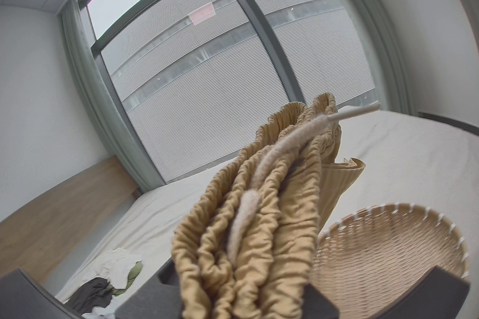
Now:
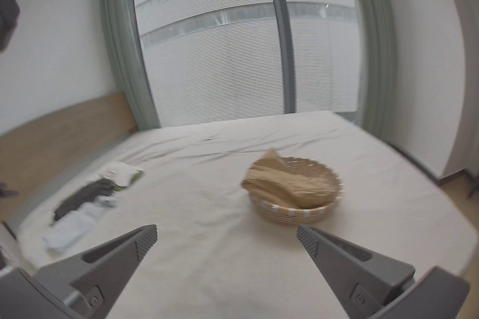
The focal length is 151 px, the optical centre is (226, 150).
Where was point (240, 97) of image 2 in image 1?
[243, 126]
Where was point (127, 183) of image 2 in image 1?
[124, 284]
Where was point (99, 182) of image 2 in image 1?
[93, 284]
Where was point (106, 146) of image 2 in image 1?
[108, 220]
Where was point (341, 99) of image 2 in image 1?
[356, 87]
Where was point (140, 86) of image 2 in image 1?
[130, 145]
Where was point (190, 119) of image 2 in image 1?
[195, 167]
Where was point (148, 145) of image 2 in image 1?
[150, 214]
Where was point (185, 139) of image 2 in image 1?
[190, 198]
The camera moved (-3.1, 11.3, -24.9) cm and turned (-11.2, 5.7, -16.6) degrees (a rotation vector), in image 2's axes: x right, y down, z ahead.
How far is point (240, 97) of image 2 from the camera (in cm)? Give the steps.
Same point in image 1: (243, 126)
Lens distortion: small
Without the rotation = (243, 126) rotated by (11.2, -5.7, 16.6) degrees = (239, 99)
Disparity in y = 99 − 97 = 2 px, too small to triangulate
Estimated depth ≈ 141.0 cm
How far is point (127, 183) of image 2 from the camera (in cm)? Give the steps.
Same point in image 1: (124, 284)
Lens distortion: too large to triangulate
Estimated depth ≈ 63.6 cm
